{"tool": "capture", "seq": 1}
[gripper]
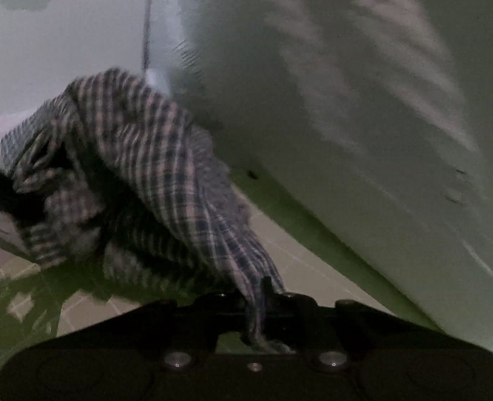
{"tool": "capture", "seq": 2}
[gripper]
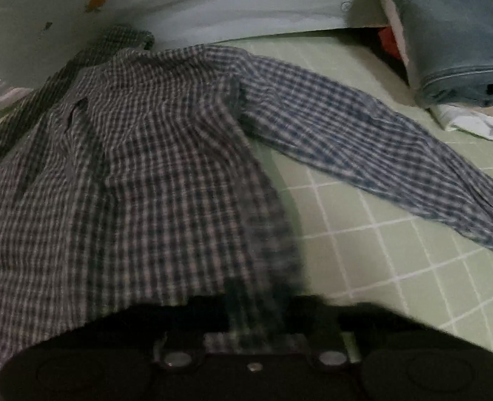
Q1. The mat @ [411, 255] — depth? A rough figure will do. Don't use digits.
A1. one hundred sixty-eight millimetres

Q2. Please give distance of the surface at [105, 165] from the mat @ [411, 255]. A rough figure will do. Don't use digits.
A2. two hundred seventy-five millimetres

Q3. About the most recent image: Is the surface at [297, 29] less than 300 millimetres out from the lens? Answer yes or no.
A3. no

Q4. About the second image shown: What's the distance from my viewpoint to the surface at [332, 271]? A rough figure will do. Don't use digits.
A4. one hundred sixty-seven millimetres

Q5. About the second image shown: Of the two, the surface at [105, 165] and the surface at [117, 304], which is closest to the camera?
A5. the surface at [117, 304]

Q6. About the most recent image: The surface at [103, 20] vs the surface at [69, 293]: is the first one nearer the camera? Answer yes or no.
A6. no

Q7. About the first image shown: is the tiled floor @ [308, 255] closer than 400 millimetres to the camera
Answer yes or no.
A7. yes

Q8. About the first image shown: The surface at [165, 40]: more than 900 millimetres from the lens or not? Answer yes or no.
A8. no

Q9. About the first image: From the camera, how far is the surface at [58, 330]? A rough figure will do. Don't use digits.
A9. one hundred eighty-one millimetres

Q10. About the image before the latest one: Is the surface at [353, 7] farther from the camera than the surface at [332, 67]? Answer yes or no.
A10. no

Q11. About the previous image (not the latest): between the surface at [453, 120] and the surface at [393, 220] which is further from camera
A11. the surface at [393, 220]

